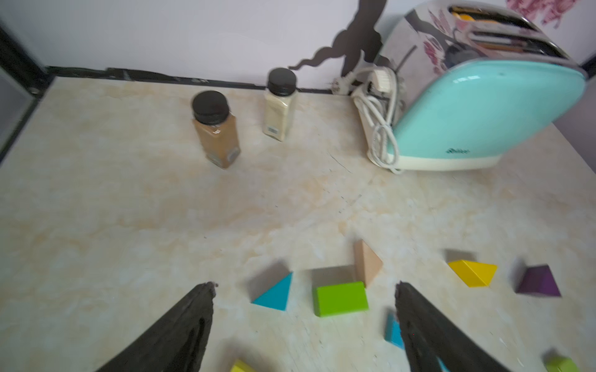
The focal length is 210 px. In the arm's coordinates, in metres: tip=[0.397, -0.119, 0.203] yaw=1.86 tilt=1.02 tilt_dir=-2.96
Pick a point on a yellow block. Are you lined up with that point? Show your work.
Yellow block: at (476, 273)
Where the gripper would land if lowered straight down: (276, 306)
Offset right in the picture ≈ 0.274 m
Offset up in the picture ≈ 0.035 m
Picture right, in the arm's axes = (cos(yaw), sin(yaw)) = (cos(1.86), sin(1.86)) = (-0.285, 0.958)
Picture up, in the arm's axes = (-sin(yaw), cos(yaw)) = (-0.958, -0.285)
Move = offset right · picture right + offset up · picture up = 0.274 · (-0.285, 0.958) + 0.035 · (-0.958, -0.285) = (-0.112, 0.253) m
New position = tip + move = (0.397, -0.119) + (-0.112, 0.253) = (0.285, 0.134) m
Length of the move = √((-0.112)² + 0.253²) = 0.277 m
Lined up (within 0.02 m)? 0.277 ≥ 0.02, so no
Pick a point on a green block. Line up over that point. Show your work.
Green block: at (342, 298)
Where the gripper would land if lowered straight down: (276, 306)
Offset right in the picture ≈ 0.076 m
Offset up in the picture ≈ 0.007 m
Picture right, in the arm's axes = (cos(yaw), sin(yaw)) = (cos(1.86), sin(1.86)) = (-0.285, 0.958)
Picture up, in the arm's axes = (-sin(yaw), cos(yaw)) = (-0.958, -0.285)
Move = offset right · picture right + offset up · picture up = 0.076 · (-0.285, 0.958) + 0.007 · (-0.958, -0.285) = (-0.028, 0.071) m
New position = tip + move = (0.397, -0.119) + (-0.028, 0.071) = (0.369, -0.048) m
Length of the move = √((-0.028)² + 0.071²) = 0.076 m
Lined up before the move (within 0.02 m)? 0.076 ≥ 0.02, so no
